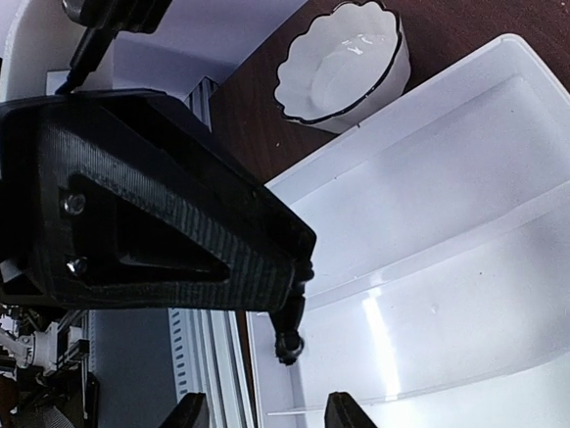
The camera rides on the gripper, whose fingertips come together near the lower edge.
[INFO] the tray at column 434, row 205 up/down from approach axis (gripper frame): Up by 2.1 centimetres.
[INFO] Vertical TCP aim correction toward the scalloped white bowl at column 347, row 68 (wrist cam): Up.
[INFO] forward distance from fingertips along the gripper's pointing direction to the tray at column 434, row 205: 13.5 centimetres.
